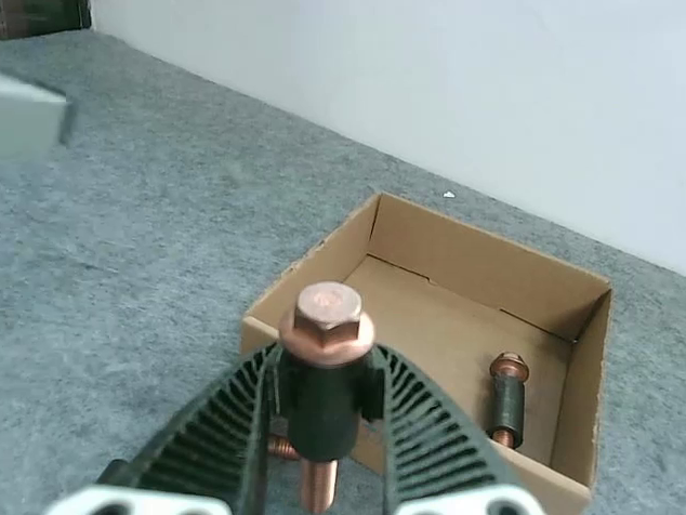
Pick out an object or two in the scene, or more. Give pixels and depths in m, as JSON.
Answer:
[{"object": "plain white wall", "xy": [484, 95], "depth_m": 0.433}]

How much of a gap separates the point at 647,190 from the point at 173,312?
1.224 feet

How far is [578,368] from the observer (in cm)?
26.9

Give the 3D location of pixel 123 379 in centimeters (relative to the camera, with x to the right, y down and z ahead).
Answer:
(-10.7, 6.0, 24.3)

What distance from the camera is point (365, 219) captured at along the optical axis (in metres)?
0.32

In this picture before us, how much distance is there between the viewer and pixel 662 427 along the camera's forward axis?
0.876 feet

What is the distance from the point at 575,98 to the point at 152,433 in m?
0.39

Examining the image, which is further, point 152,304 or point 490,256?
point 490,256

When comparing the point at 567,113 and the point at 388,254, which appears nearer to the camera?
the point at 388,254

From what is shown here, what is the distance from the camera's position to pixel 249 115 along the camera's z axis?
52.9cm

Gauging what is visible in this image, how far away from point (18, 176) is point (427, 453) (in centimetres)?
39.3

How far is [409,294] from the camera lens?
32.5 cm

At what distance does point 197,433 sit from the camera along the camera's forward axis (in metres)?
0.09

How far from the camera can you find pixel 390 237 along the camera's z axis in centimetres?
33.6

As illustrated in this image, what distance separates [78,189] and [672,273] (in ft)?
1.57

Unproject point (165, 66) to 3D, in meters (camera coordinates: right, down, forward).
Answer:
(-0.219, -0.236, 0.611)

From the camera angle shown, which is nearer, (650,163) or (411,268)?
(411,268)

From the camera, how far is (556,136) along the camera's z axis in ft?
1.36
